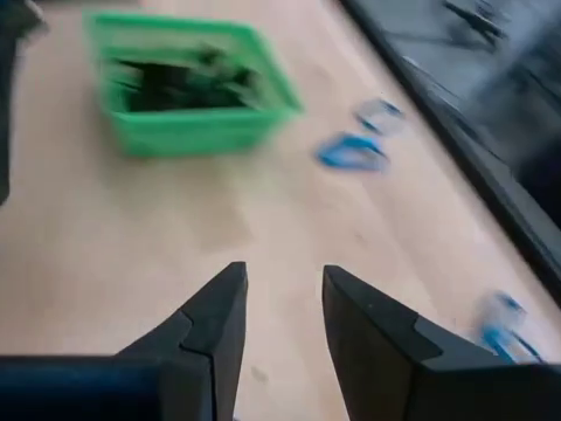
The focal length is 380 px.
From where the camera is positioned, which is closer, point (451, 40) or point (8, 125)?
point (8, 125)

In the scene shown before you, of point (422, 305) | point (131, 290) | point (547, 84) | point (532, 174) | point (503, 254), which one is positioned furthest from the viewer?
point (547, 84)

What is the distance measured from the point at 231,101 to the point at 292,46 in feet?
0.599

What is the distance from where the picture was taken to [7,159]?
148 millimetres

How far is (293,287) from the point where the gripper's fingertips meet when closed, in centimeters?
18.3

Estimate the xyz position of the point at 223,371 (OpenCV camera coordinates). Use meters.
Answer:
(-0.010, 0.029, 0.067)

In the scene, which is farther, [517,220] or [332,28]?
[332,28]

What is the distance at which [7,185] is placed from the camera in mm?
151

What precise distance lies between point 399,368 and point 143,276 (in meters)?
0.213

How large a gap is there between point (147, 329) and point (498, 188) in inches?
16.10

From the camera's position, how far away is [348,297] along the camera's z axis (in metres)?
0.084

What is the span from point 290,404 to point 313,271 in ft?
0.327

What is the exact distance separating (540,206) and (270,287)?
7.882 ft

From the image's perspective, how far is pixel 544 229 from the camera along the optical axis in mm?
2079

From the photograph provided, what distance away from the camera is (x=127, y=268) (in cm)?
24.4

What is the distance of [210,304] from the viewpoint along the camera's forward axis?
7.5 cm

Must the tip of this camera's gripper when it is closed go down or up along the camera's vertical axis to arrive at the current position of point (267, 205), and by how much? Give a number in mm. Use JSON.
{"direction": "up", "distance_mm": 24}

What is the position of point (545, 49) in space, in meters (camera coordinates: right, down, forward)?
(1.624, -0.992, 2.446)

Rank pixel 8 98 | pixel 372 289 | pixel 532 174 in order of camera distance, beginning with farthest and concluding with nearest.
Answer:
pixel 532 174, pixel 8 98, pixel 372 289

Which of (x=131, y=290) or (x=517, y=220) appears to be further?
(x=517, y=220)

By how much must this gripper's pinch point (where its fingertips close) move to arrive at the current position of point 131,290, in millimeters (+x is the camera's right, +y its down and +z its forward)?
(-99, 33, 128)

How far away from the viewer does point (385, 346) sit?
0.069 m

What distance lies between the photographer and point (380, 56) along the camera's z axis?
53.8 centimetres

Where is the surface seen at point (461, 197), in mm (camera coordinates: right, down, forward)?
(201, -15, 439)

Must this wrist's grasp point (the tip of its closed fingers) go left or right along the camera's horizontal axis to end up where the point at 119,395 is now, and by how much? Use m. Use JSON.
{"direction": "left", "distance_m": 0.017}

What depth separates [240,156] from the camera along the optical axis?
33.8 centimetres

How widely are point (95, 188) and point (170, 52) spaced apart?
14.6cm
